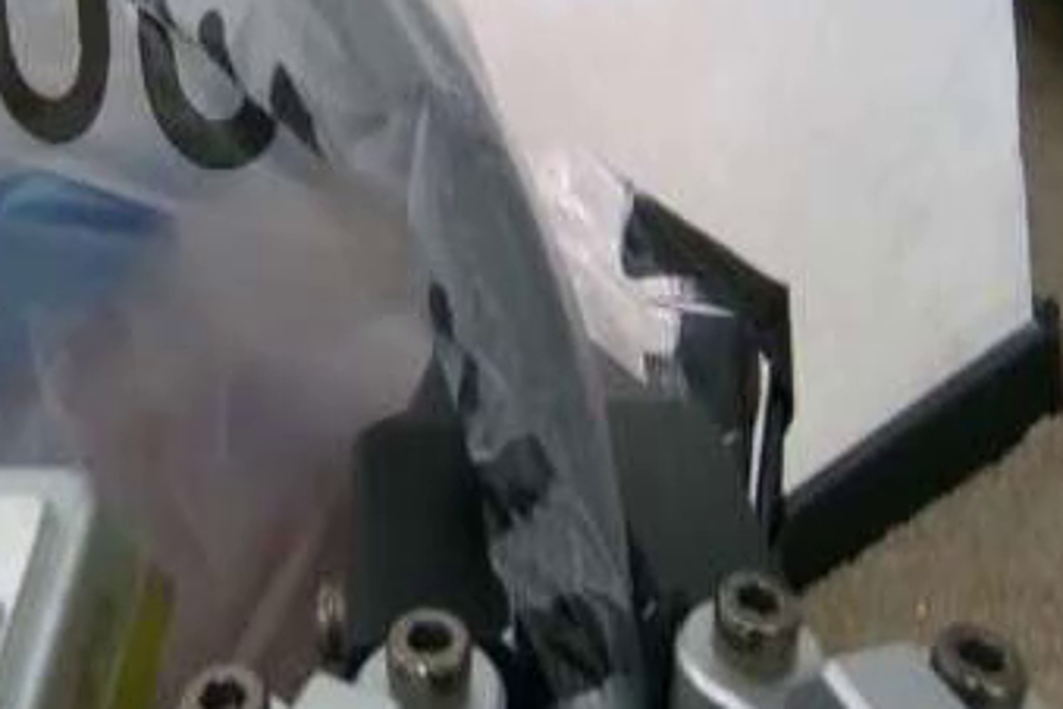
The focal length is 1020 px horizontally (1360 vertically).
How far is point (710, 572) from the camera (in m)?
0.098
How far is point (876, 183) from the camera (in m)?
0.500
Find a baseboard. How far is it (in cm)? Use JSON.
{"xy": [948, 434], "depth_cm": 55.7}
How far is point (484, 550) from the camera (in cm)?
10.2
